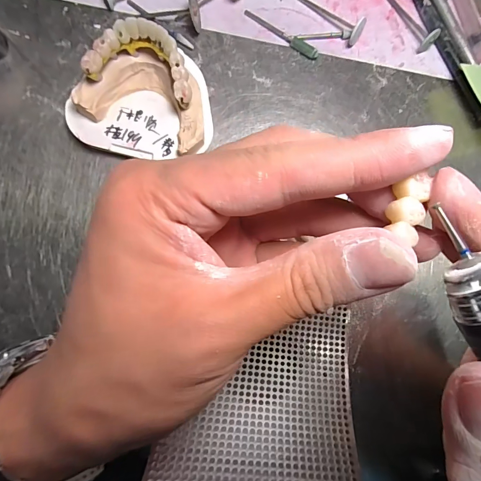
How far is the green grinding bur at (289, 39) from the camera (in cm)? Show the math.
Edges: (245, 10), (317, 57)
Real size ≈ 5.5 cm
Size in the image = √((317 - 245)² + (57 - 10)²) = 86 px
Focal length ≈ 330 px
Depth = focal length × real size / size in the image = 330 × 5.5 / 86 = 21.1 cm
